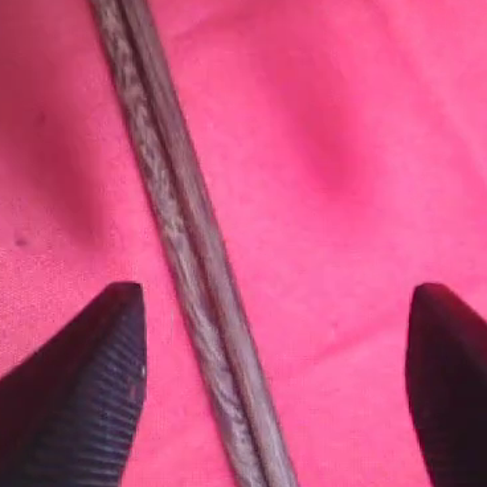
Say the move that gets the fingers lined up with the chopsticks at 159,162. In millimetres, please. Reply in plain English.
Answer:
To point right at the chopsticks at 159,162, I need to shift 24mm left and 25mm up.
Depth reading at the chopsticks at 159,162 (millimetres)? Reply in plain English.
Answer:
Measured from the camera, the chopsticks at 159,162 is 130mm away.
